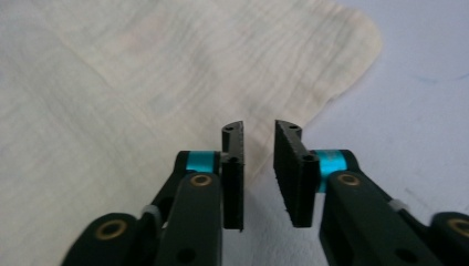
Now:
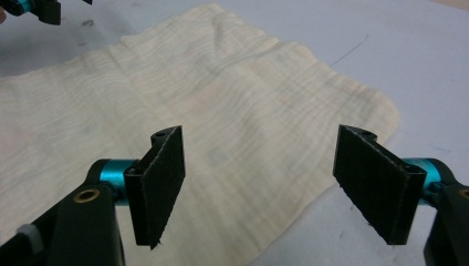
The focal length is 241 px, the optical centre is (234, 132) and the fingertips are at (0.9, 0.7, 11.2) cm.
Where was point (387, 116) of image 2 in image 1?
[368, 40]
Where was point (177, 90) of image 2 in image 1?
[108, 24]
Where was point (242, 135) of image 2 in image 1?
[191, 77]
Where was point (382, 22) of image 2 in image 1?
out of view
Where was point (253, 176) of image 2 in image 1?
[206, 126]
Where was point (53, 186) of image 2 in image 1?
out of view
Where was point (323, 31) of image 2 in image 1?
out of view
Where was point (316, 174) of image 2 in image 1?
[284, 115]
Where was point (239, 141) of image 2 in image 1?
[188, 84]
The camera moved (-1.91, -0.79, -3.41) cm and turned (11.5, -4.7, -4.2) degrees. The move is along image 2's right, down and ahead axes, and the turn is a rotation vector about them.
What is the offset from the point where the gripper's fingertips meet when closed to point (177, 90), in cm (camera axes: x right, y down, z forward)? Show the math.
Match in image 1: (108, 24)
Lens distortion: small
With the camera's turn undone = (108, 24) rotated by (-11.5, 4.7, 4.2) degrees = (145, 73)
Parallax in x = 145 - 177 = -32 px
Pixels from centre = 145 - 234 = -89 px
Depth = (focal length · move right - pixels from centre · move ahead) / parallax = (241 · (-1.91) - (-89) · (-3.41)) / (-32) = (-460.31 - 303.49) / (-32) = -763.8 / (-32) = 23.9 cm
Right of the camera = (x - centre x) · depth / focal length = (177 - 234) · 23.9 / 241 = -5.7 cm
Down from the camera = (y - centre y) · depth / focal length = (90 - 132) · 23.9 / 241 = -4.2 cm
From the fingertips = (right, down, depth) - fingertips = (-5.7, -4.2, 23.9) - (0.9, 0.7, 11.2) = (-6.6, -4.9, 12.7) cm
If I closed now, would that point be between the fingertips? no
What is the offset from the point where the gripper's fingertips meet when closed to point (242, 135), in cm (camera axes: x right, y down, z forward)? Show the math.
Match in image 1: (191, 77)
Lens distortion: small
With the camera's turn undone = (191, 77) rotated by (-11.5, 4.7, 4.2) degrees = (214, 124)
Parallax in x = 214 - 242 = -28 px
Pixels from centre = 214 - 234 = -20 px
Depth = (focal length · move right - pixels from centre · move ahead) / parallax = (241 · (-1.91) - (-20) · (-3.41)) / (-28) = (-460.31 - 68.2) / (-28) = -528.51 / (-28) = 18.9 cm
Right of the camera = (x - centre x) · depth / focal length = (242 - 234) · 18.9 / 241 = 0.6 cm
Down from the camera = (y - centre y) · depth / focal length = (135 - 132) · 18.9 / 241 = 0.2 cm
From the fingertips = (right, down, depth) - fingertips = (0.6, 0.2, 18.9) - (0.9, 0.7, 11.2) = (-0.3, -0.5, 7.7) cm
If I closed now, would that point be between the fingertips? no
